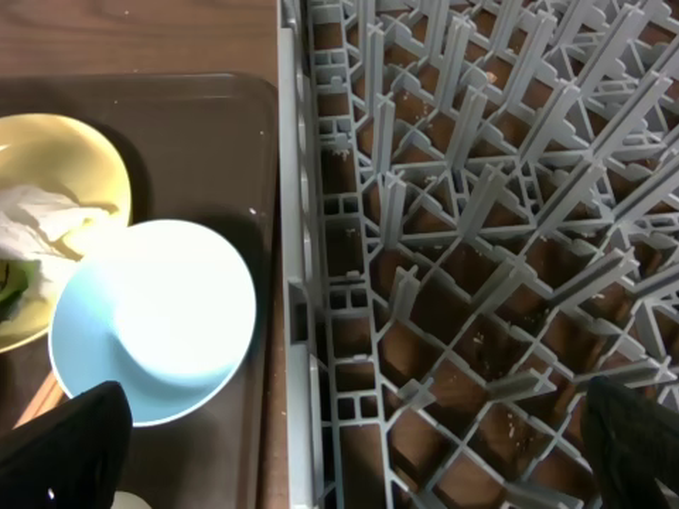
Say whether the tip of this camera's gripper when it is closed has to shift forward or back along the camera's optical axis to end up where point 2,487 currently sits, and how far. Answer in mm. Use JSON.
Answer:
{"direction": "back", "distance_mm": 31}

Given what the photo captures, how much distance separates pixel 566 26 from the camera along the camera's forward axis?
354 millimetres

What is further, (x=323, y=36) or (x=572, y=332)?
(x=323, y=36)

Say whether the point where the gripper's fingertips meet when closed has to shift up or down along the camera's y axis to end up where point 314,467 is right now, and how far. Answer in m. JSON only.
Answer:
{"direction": "down", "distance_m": 0.052}

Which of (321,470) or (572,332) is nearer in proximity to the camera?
(321,470)

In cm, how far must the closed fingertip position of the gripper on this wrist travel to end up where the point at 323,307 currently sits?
16.3

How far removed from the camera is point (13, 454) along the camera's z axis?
6.6cm

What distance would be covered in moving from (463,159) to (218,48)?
0.234 meters

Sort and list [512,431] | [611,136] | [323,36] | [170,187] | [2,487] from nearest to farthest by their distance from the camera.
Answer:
[2,487] → [512,431] → [611,136] → [170,187] → [323,36]

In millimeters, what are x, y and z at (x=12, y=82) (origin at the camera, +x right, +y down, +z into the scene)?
(-271, -142, 380)

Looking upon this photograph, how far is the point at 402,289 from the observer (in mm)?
222

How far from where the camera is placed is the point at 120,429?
9.4 cm

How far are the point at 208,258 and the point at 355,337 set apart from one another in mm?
106

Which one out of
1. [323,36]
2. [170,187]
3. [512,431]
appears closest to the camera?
[512,431]

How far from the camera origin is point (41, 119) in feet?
1.139

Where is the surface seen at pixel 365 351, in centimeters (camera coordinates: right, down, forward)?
(1.6, 6.1, 28.7)

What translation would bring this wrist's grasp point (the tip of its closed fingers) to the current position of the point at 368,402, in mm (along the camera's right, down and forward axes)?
(16, 54, 179)

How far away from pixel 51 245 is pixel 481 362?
0.296 meters

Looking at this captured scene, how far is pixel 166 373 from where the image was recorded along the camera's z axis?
0.293 m

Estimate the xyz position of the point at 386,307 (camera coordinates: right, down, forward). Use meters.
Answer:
(0.030, 0.033, 0.290)

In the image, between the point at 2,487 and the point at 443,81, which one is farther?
the point at 443,81

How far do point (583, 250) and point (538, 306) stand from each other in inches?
1.93

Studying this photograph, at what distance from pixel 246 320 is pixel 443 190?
163mm

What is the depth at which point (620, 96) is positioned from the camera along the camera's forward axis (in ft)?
1.117

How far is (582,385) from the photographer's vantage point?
27.3 centimetres

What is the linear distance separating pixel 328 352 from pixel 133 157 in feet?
0.716

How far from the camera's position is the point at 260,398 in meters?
0.286
